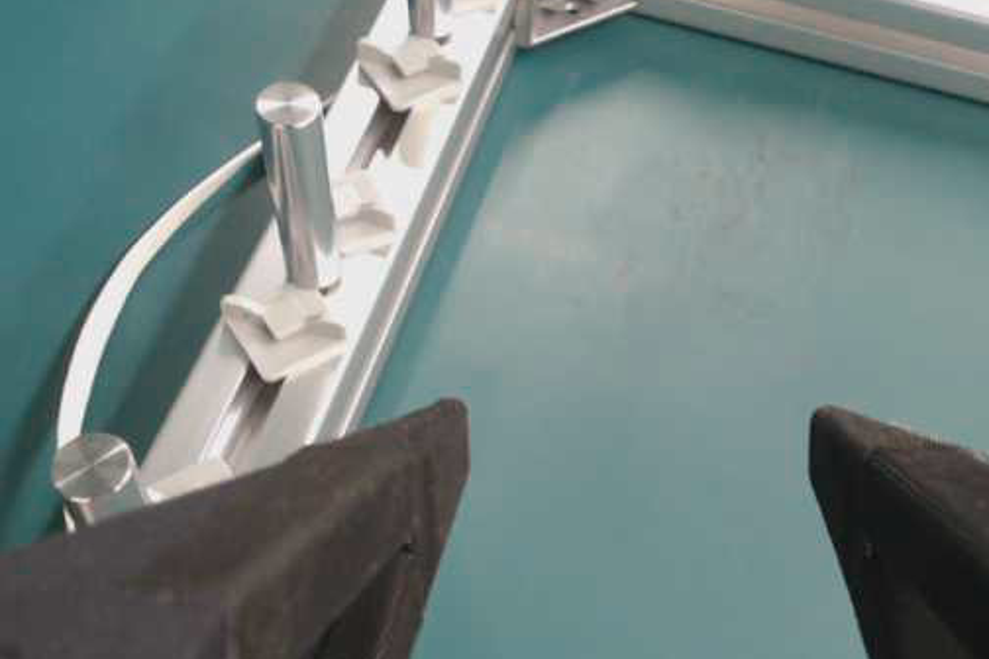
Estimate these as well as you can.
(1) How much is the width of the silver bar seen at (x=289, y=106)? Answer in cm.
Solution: About 1 centimeter.
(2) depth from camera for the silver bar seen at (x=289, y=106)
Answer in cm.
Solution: About 23 centimeters.
